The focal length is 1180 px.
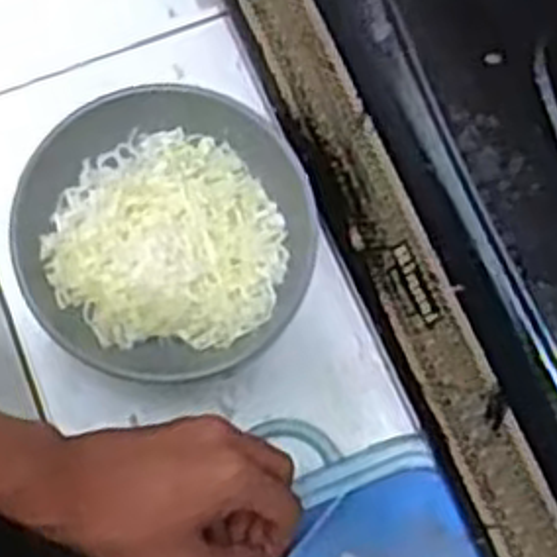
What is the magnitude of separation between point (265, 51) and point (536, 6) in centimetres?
14.6

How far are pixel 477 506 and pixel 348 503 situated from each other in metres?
0.07

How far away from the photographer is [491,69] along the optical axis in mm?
590

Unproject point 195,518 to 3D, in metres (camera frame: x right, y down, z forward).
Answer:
(-0.039, 0.112, 0.554)

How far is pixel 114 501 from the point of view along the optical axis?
1.783 ft

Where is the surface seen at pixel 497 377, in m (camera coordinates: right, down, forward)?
(0.106, 0.048, 0.588)

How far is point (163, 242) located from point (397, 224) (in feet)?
0.41

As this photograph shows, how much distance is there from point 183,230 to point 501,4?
0.20 meters

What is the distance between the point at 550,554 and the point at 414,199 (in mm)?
185

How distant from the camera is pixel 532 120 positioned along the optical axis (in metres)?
0.59

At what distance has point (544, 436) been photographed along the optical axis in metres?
0.58

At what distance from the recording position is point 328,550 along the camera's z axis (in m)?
0.63

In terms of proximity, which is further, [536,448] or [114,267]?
[114,267]

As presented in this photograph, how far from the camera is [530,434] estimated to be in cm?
58.1

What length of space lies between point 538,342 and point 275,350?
0.17 meters

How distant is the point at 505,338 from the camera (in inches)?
22.85

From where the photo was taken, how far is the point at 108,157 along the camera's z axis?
65.9cm

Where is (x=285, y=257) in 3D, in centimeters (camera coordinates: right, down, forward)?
(0.4, -1.1, 64.9)

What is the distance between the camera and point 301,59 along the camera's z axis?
0.63 meters
